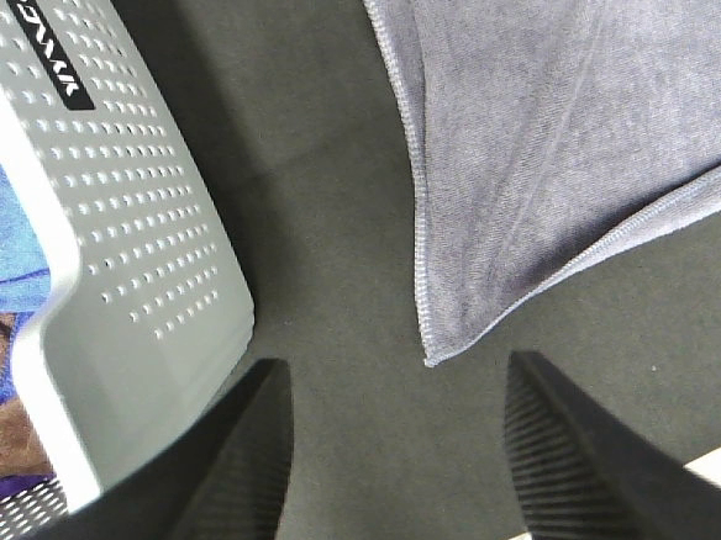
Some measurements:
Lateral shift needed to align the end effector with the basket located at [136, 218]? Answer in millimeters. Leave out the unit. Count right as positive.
-99
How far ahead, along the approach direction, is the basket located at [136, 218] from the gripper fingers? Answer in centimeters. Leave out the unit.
12.9
